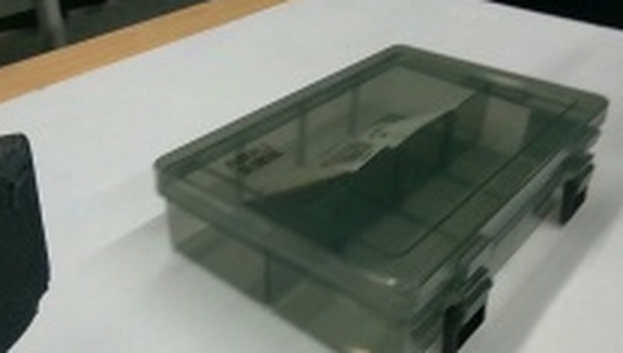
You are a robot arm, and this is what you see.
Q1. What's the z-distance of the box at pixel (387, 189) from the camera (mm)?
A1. Approximately 327 millimeters

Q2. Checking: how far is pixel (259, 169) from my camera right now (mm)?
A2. Approximately 336 millimeters

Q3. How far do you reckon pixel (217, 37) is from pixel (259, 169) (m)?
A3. Approximately 0.246 meters

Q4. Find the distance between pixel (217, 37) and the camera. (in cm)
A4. Approximately 54.9 centimeters

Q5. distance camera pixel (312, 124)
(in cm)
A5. Approximately 36.4 centimeters

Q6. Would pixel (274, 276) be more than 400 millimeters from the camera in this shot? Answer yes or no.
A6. No

